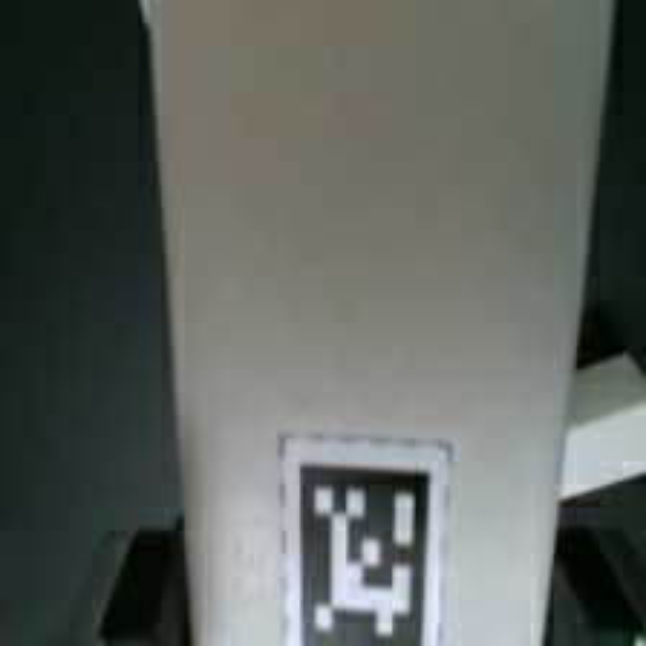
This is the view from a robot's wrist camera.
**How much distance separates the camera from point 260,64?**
Roughly 2.1 in.

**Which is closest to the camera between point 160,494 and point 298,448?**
Point 298,448.

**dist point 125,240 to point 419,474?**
Roughly 8.6 in.

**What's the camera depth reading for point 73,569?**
Roughly 11.2 in.

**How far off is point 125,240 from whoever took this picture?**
Roughly 9.4 in.

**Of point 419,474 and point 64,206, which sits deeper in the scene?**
Point 64,206.

